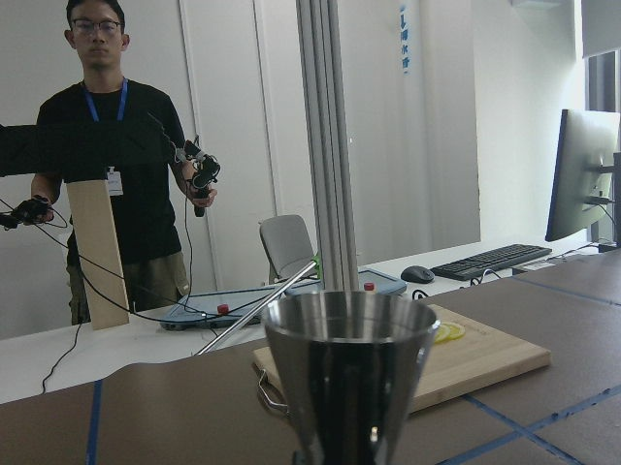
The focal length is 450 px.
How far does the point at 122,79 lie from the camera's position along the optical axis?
163.4 cm

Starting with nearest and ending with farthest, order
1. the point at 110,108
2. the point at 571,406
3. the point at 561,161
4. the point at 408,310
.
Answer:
the point at 408,310, the point at 571,406, the point at 561,161, the point at 110,108

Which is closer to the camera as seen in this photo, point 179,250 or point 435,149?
point 179,250

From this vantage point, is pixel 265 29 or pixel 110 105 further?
pixel 265 29

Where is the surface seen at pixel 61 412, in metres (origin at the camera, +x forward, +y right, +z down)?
(0.575, -0.318, 0.227)

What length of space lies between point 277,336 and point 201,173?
1153 mm

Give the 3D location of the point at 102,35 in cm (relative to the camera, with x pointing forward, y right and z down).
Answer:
(154.4, -71.5, -68.7)

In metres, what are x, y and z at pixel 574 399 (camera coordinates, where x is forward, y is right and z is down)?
(0.488, 0.287, 0.179)

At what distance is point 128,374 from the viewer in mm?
665

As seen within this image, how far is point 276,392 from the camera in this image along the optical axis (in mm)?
561

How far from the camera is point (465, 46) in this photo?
238.8cm

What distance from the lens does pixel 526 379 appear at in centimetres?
53.9

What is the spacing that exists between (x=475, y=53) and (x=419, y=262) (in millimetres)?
1402

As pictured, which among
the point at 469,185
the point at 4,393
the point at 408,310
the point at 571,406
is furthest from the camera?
the point at 469,185

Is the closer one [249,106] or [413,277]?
[413,277]

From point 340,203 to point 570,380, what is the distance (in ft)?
1.333

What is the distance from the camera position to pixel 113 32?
1.564 m

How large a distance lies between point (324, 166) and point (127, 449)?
1.574 feet

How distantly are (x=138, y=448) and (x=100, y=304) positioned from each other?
2.645 ft

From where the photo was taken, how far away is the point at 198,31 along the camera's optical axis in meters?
2.447

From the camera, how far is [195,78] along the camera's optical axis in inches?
97.23

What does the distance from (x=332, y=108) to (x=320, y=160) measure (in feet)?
0.277

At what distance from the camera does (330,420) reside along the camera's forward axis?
0.623 ft
